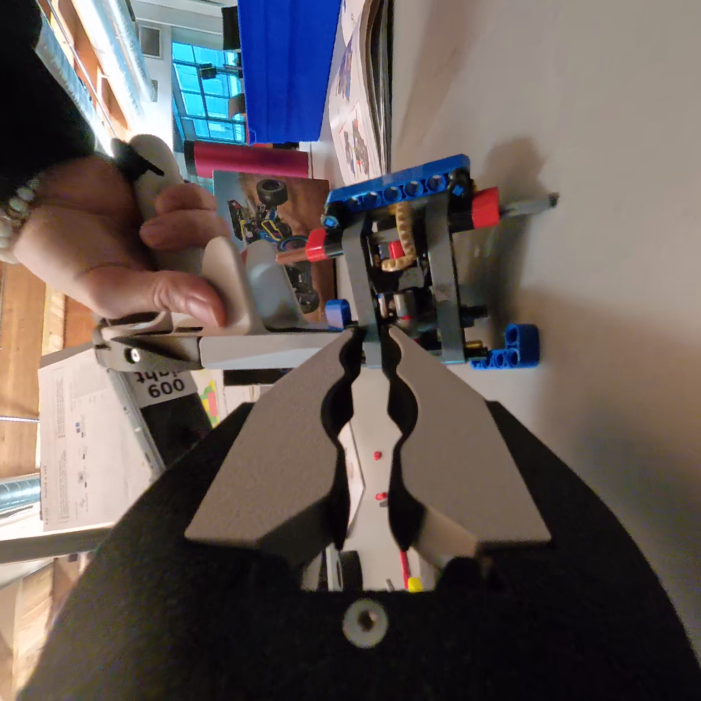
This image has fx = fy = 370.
The scene depth at the point at column 68, row 464 is 620 mm.
The point at column 342, row 242 appears at a camera distance of 140 mm.
The scene depth at the point at column 631, row 577 is 55 mm.
Of the point at column 76, row 287 and the point at column 507, row 254, the shallower in depth is the point at column 507, row 254.
The image puts the point at column 682, row 246 at a depth of 78 mm.
The z-distance from the camera to the point at column 466, row 89 is 165 mm.
The estimated distance from the point at column 342, row 242 to the point at column 682, row 246 is 99 mm.
